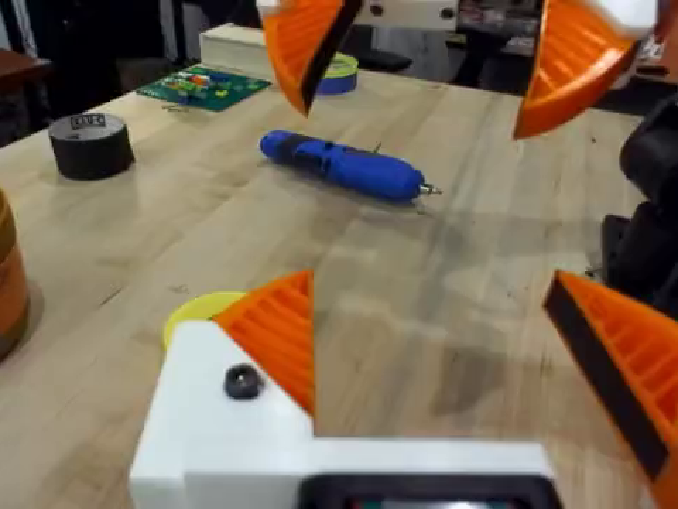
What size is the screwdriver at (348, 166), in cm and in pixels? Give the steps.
True size ≈ 22.3 cm
Edge pixels: (260, 141), (439, 193)
Apparent size = √((439 - 260)² + (193 - 141)²) = 186 px
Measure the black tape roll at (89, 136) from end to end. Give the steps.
True size ≈ 8.0 cm
Edge pixels: (55, 155), (127, 137)
Apparent size = √((127 - 55)² + (155 - 137)²) = 74 px
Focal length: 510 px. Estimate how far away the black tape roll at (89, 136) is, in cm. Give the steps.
Depth = focal length × true size / apparent size = 510 × 8.0 / 74 = 55.1 cm
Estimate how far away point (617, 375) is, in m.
0.15
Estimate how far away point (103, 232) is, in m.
0.50
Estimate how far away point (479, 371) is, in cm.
37.8
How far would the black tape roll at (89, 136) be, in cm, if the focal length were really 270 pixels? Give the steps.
Depth = focal length × true size / apparent size = 270 × 8.0 / 74 = 29.2 cm
